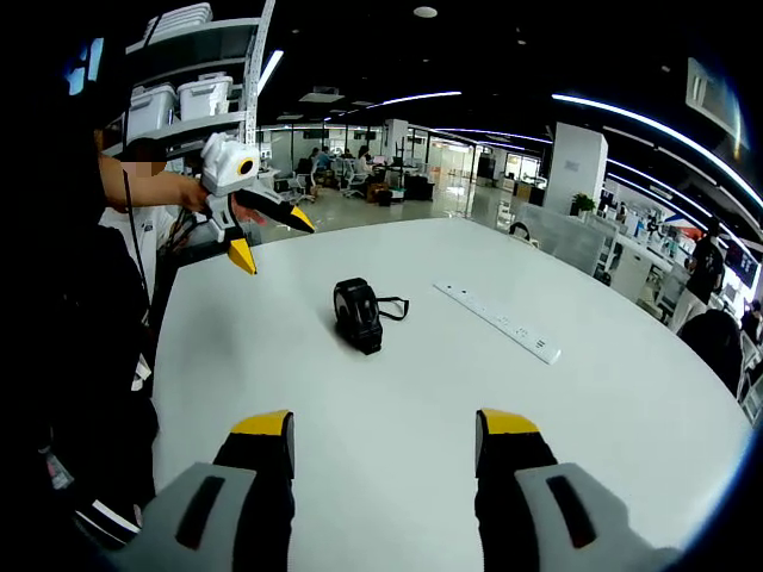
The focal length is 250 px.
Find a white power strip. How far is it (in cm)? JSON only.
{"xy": [537, 344], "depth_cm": 38.5}
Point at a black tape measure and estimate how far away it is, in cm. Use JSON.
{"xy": [355, 303], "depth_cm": 33.9}
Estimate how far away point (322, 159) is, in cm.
507.4
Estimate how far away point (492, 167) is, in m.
4.89
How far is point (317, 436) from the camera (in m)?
0.24
